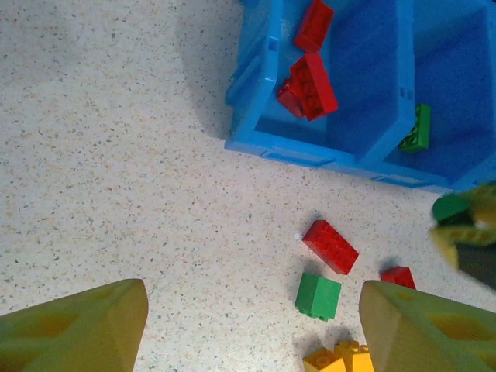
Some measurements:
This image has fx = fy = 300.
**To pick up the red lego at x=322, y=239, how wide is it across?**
about 3.4 centimetres

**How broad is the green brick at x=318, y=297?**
about 4.2 centimetres

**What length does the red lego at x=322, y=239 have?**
about 6.6 centimetres

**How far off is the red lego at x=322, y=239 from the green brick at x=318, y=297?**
about 6.2 centimetres

